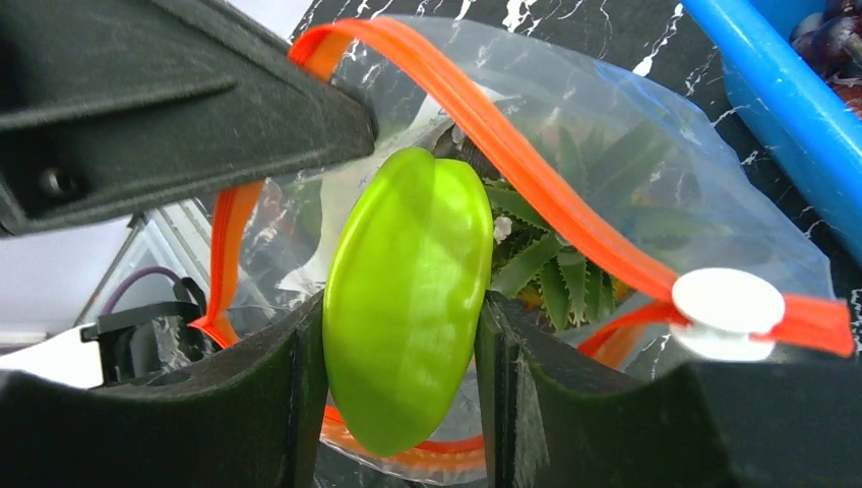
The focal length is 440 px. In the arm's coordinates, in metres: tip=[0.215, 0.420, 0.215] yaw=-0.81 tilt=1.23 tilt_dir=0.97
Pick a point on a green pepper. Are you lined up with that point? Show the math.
Green pepper: pixel (411, 261)
Going straight down, the gripper lands at: (407, 299)
Gap right in the picture ≈ 0.014 m
Gap up in the picture ≈ 0.006 m
Picture right, in the arm's axes = (cos(yaw), sin(yaw)) = (cos(-0.81), sin(-0.81)) = (0.689, -0.724)
Picture up, in the arm's axes = (-sin(yaw), cos(yaw)) = (0.724, 0.689)
Move = gap right · picture right + gap up · picture up = 0.014 · (0.689, -0.724) + 0.006 · (0.724, 0.689) = (0.014, -0.006) m
Goal = tip + move = (0.215, 0.420) + (0.014, -0.006) = (0.229, 0.414) m
Distance to move = √(0.014² + (-0.006)²) = 0.015 m
Lined up (within 0.02 m)? 0.015 < 0.02, so yes
